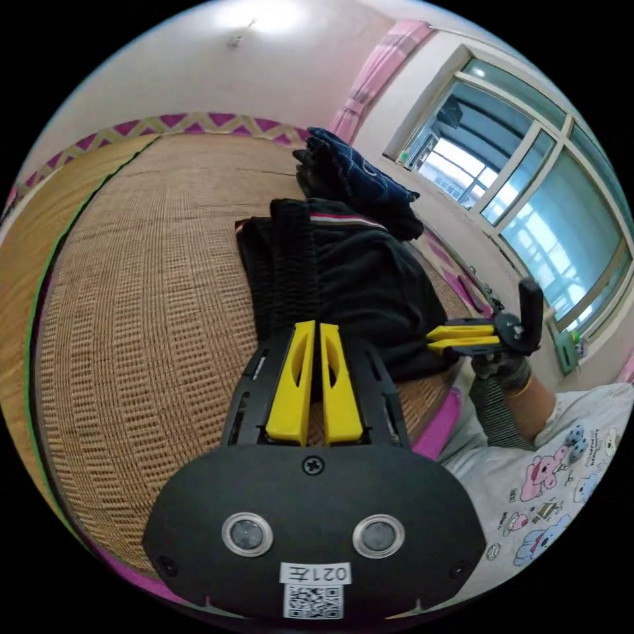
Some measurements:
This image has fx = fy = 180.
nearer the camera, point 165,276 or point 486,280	point 165,276
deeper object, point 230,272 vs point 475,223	point 475,223
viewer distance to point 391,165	46.2 inches
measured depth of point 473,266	38.6 inches
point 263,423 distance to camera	2.5 inches
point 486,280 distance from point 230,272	56.9 inches
